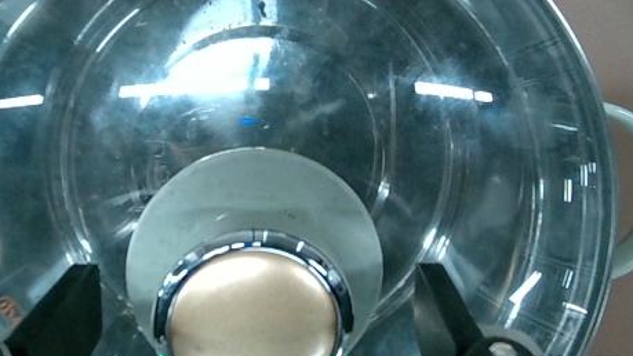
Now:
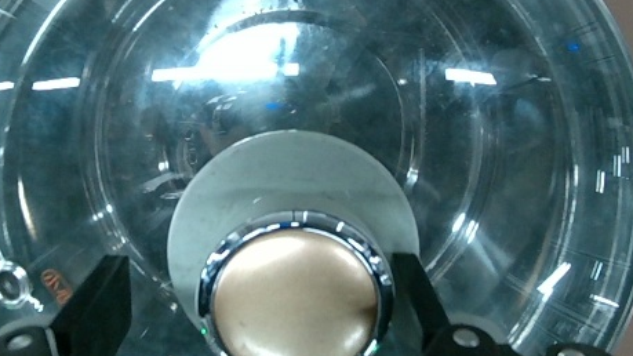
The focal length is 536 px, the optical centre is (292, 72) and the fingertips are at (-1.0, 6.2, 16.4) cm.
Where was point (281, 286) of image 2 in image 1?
[238, 308]
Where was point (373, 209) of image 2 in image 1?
[335, 227]
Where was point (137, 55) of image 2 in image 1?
[103, 72]
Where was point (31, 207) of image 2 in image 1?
out of view
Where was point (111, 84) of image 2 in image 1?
[76, 102]
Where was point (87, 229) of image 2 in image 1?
[51, 250]
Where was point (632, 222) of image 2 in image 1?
[597, 230]
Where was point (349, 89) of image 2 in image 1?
[319, 103]
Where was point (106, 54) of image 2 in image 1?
[72, 71]
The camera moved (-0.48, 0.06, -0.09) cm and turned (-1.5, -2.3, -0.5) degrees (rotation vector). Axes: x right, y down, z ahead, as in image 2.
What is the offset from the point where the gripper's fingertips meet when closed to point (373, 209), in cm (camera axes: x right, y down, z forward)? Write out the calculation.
In image 1: (335, 227)
Lens distortion: small
Without the rotation = (335, 227) rotated by (1.5, 2.3, 0.5) degrees = (355, 213)
Parallax in x = 355 - 373 = -18 px
Pixels from centre = 355 - 292 = 63 px
Depth = (focal length * move right - pixels from centre * move ahead) / parallax = (536 * (-0.48) - 63 * (-0.09)) / (-18) = (-257.28 - (-5.67)) / (-18) = -251.61 / (-18) = 14.0 cm
Right of the camera = (x - centre x) * depth / focal length = (373 - 292) * 14.0 / 536 = 2.1 cm
Down from the camera = (y - centre y) * depth / focal length = (209 - 72) * 14.0 / 536 = 3.6 cm
Offset = (right, down, depth) - fingertips = (2.1, 3.6, 14.0) - (-1.0, 6.2, 16.4) = (3.1, -2.6, -2.4) cm
Would the fingertips close on that exact spot? no
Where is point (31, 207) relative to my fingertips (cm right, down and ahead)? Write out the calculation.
In image 1: out of view, so can't triangulate
Depth: about 18.2 cm
Right of the camera = (x - centre x) * depth / focal length = (31 - 292) * 18.2 / 536 = -8.9 cm
Down from the camera = (y - centre y) * depth / focal length = (207 - 72) * 18.2 / 536 = 4.6 cm
Offset = (right, down, depth) - fingertips = (-8.9, 4.6, 18.2) - (-1.0, 6.2, 16.4) = (-7.9, -1.6, 1.8) cm
Would the fingertips close on that exact spot? no
